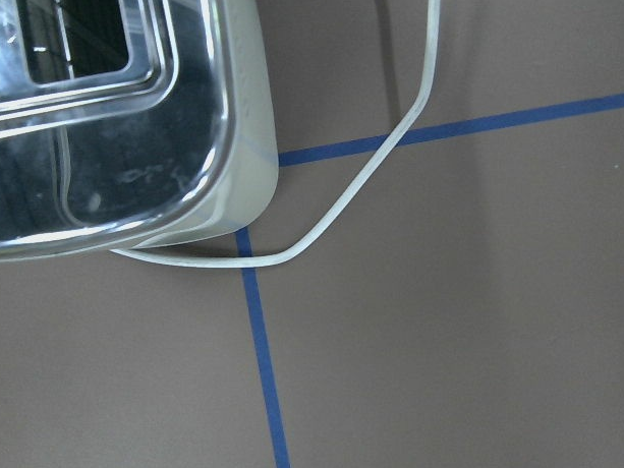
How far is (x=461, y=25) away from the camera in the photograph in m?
0.340

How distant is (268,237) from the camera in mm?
345

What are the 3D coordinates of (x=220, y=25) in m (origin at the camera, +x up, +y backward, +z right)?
(0.072, -0.164, -0.032)

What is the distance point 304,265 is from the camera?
0.345 meters

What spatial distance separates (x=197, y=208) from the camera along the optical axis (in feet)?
0.571

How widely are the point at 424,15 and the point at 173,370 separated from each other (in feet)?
1.039

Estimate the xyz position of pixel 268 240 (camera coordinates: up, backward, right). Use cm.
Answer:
(-0.5, -34.5, -3.2)

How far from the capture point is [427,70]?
33.7 cm

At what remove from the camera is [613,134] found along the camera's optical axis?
0.338m

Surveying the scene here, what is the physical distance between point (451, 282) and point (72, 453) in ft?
1.012

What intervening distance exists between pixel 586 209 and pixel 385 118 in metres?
0.158

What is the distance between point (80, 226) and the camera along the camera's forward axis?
0.546ft

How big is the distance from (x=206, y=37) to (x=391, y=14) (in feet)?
0.723

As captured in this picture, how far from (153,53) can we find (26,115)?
51mm

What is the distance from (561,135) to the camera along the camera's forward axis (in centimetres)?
33.9

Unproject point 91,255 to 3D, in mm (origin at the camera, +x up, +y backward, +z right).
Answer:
(-16, -349, -164)

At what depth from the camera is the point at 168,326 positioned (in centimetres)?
34.8

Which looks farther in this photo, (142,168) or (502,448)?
(502,448)

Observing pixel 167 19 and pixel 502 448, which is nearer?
pixel 167 19

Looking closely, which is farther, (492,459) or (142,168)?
(492,459)

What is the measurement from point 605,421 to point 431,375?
5.12 inches
